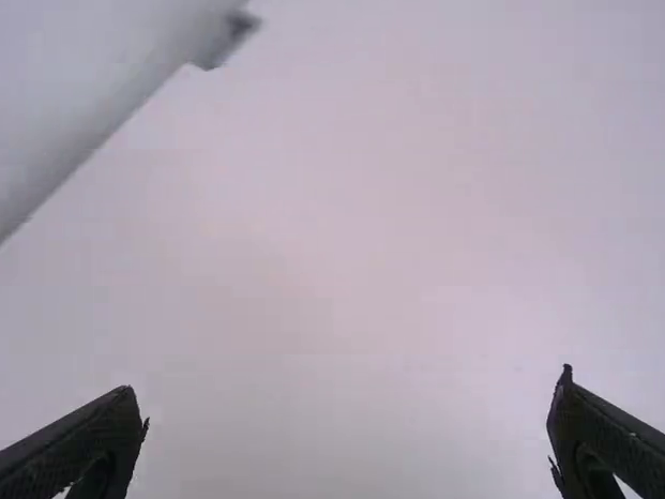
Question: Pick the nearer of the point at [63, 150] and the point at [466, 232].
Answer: point at [466, 232]

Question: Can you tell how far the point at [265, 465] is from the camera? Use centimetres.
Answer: 21.2

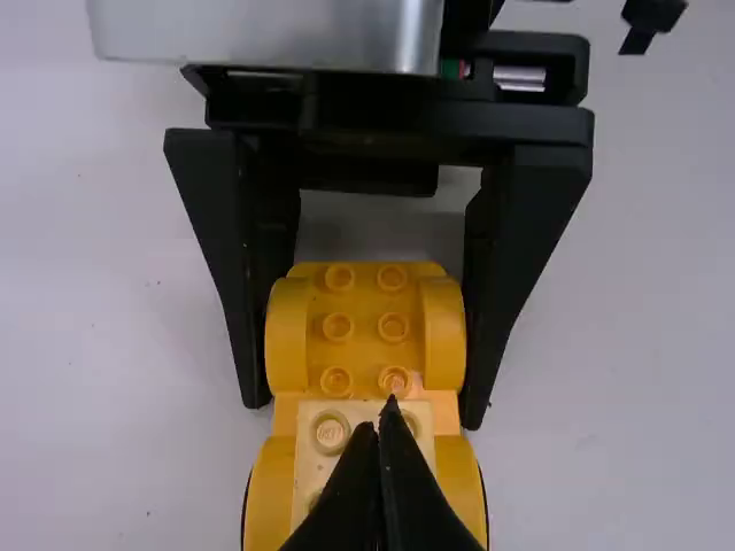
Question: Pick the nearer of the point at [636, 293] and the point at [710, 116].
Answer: point at [636, 293]

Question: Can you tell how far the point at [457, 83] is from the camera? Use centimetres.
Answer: 10.1

